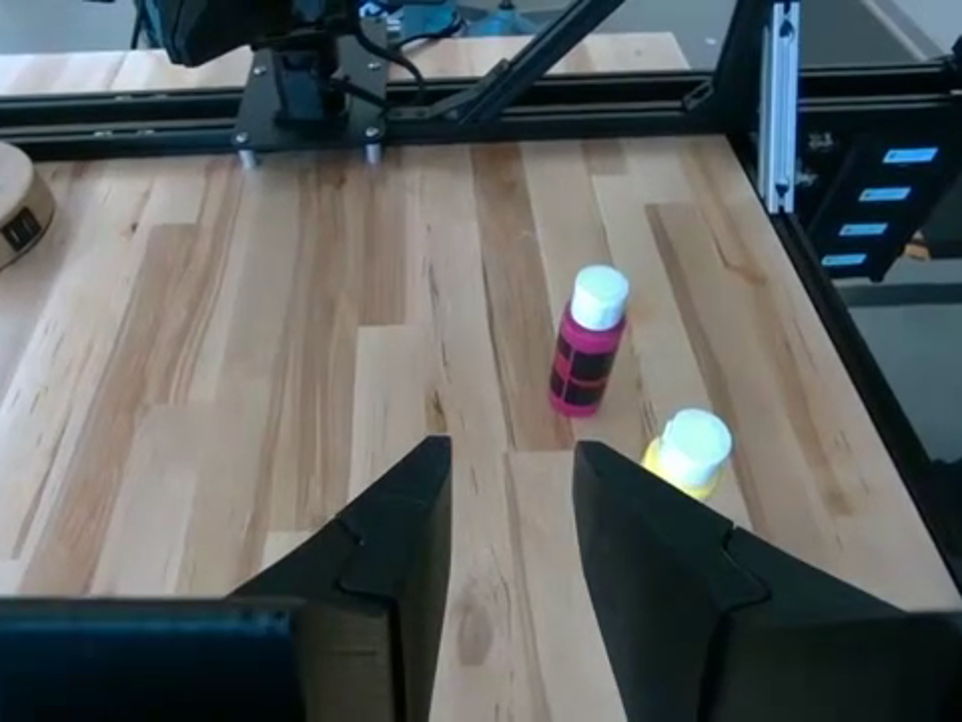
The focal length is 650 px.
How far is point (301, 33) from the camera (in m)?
0.485
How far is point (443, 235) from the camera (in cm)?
49.2
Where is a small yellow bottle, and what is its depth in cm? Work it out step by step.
Location: (684, 458)
Endpoints: (664, 431), (719, 466)
Apparent size = sqrt((719 - 664)^2 + (466 - 431)^2) = 65 px
Real size: about 2.6 cm
Distance from the camera = focal length * real size / apparent size = 650 * 2.6 / 65 = 26.0 cm
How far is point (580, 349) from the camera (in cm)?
34.4
